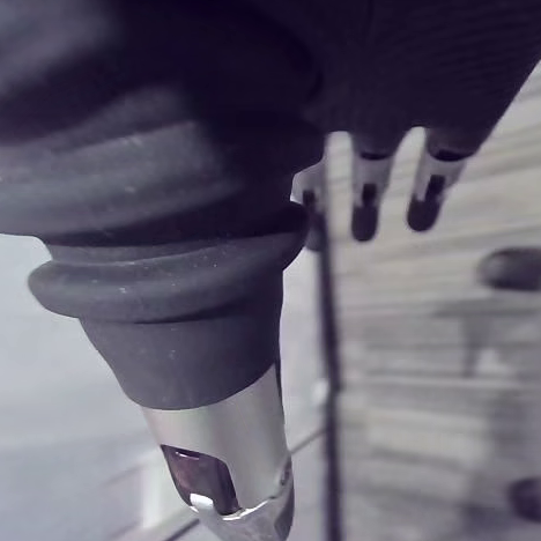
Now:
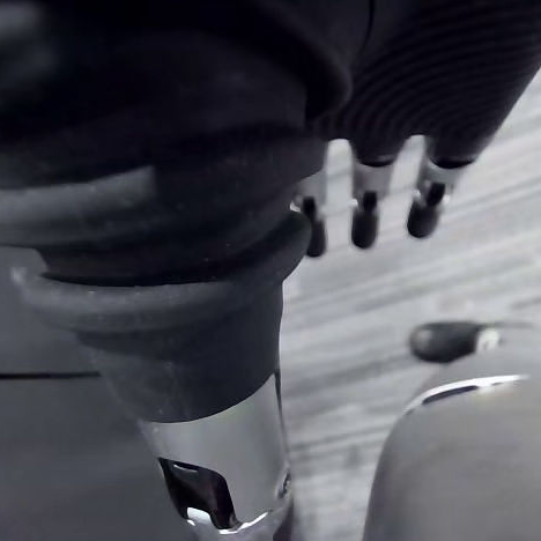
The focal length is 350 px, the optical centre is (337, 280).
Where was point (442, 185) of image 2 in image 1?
on the gripper
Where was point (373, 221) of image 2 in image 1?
on the gripper
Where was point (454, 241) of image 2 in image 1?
[441, 289]
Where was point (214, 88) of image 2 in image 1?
on the gripper
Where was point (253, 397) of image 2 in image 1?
on the gripper
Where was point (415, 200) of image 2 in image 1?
on the gripper
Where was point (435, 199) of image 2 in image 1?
on the gripper
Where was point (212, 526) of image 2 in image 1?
on the gripper
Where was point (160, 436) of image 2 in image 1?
on the gripper
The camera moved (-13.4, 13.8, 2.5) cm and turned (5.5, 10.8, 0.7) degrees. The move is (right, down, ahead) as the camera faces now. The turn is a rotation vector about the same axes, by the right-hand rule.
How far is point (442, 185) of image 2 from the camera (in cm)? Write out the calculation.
In image 1: it moves with the camera, so can't triangulate
Estimated depth ≈ 16.1 cm
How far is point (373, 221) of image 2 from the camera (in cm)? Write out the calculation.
In image 1: it moves with the camera, so can't triangulate
Estimated depth ≈ 19.1 cm
